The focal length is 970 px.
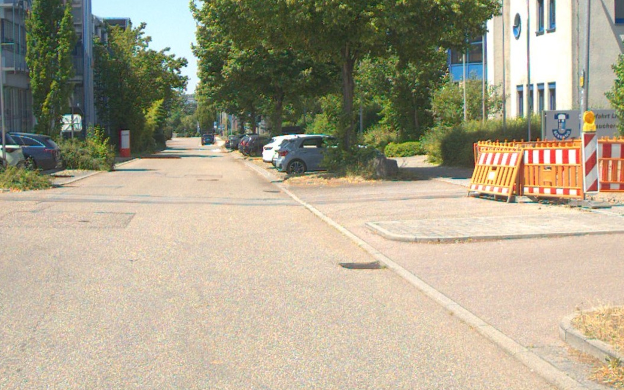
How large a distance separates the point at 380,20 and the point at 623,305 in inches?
828

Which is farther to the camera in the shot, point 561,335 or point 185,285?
point 185,285

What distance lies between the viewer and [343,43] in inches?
1208

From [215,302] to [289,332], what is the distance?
160cm

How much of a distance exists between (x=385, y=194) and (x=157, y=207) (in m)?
5.82

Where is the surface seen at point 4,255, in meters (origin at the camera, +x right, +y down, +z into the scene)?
(-4.01, 0.75, 12.52)

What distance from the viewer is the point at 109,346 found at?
7.15 meters

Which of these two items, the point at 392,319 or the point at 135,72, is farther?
the point at 135,72

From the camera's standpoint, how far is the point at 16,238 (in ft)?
47.7

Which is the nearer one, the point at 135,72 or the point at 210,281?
the point at 210,281

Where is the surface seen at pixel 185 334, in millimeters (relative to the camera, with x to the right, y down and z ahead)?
(-1004, 1048, 7674)

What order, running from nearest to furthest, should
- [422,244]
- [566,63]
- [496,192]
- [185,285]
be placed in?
[185,285] → [422,244] → [496,192] → [566,63]

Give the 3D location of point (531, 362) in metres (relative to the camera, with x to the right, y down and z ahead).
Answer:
(1.48, 1.07, 6.66)

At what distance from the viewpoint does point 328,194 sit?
24911 mm

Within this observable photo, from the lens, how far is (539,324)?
7957mm

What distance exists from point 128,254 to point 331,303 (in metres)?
4.33

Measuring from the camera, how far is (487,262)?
1170 centimetres

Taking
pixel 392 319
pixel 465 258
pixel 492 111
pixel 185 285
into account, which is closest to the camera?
pixel 392 319

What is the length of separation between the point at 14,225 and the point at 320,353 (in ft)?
36.0

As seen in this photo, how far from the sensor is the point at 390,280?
423 inches

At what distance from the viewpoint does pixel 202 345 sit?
24.3ft

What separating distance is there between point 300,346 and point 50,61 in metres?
35.9

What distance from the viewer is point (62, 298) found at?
9309 millimetres
